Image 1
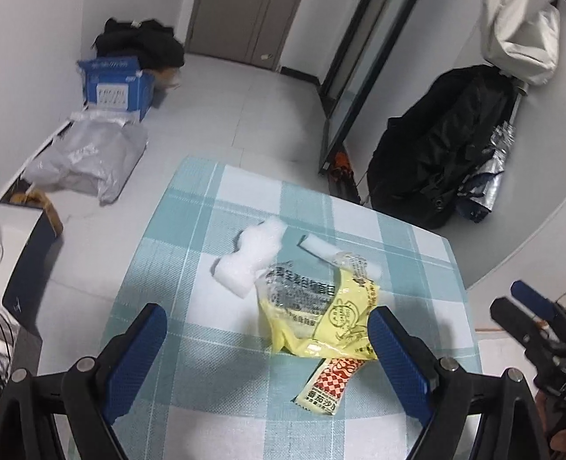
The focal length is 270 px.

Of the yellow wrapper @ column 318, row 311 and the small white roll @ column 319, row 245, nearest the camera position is the yellow wrapper.
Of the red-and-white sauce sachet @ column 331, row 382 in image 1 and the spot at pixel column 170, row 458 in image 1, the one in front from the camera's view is the spot at pixel column 170, row 458 in image 1.
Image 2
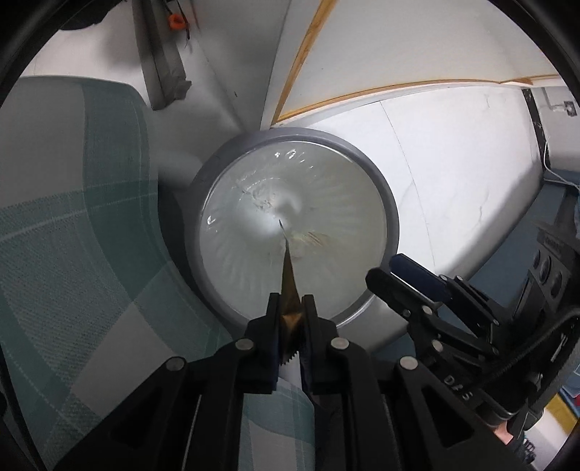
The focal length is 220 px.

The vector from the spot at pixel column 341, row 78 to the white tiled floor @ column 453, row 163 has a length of 44.3 cm.
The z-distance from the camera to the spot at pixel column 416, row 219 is 45.5 cm.
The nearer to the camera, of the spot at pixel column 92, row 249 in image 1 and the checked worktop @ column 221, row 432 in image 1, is the checked worktop @ column 221, row 432 in image 1.
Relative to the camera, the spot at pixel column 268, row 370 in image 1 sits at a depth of 19.3 cm.
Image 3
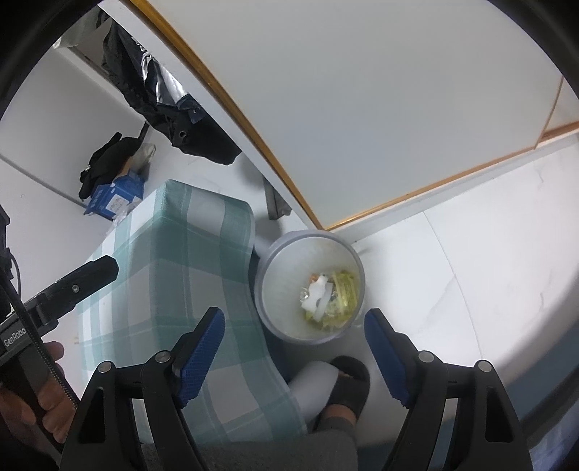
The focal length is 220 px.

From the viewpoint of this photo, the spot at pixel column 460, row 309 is 44.6 cm away.
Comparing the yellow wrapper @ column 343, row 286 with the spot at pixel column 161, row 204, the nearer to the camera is the spot at pixel column 161, row 204.
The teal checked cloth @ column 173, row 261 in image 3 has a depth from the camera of 27.1 cm.
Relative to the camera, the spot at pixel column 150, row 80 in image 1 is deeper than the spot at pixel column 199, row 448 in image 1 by 79.4 cm.
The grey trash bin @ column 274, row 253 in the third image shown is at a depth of 43.1 cm.
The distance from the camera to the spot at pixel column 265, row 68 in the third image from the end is 201.0 cm.
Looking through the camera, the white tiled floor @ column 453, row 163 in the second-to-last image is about 43.9 cm away.
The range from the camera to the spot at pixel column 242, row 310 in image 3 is 38.0 cm.
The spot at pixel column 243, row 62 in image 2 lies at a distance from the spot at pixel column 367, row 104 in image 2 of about 31.0 cm.
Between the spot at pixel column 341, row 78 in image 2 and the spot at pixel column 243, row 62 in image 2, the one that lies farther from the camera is the spot at pixel column 341, row 78 in image 2.
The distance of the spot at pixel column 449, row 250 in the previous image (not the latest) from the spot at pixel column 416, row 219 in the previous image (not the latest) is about 17.2 cm.
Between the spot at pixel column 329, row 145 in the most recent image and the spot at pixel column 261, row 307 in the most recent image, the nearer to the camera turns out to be the spot at pixel column 329, row 145 in the most recent image.
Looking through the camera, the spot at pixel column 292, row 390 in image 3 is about 37.3 cm away.
